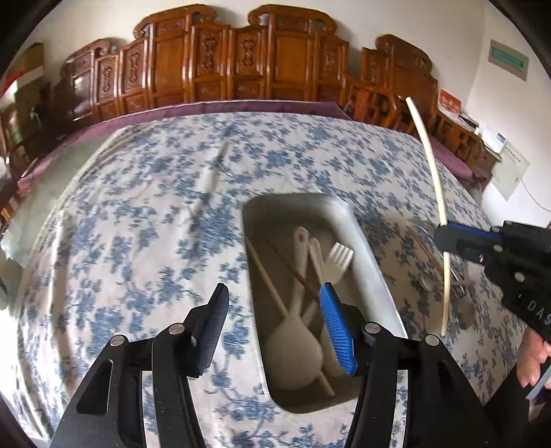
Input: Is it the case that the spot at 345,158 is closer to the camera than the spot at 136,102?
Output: Yes
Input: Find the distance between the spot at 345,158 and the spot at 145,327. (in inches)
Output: 17.9
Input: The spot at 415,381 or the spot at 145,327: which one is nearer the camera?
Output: spot at 415,381
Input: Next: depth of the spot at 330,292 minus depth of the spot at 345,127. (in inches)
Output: -17.3
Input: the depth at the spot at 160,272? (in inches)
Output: 8.5
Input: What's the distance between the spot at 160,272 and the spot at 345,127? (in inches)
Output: 23.4
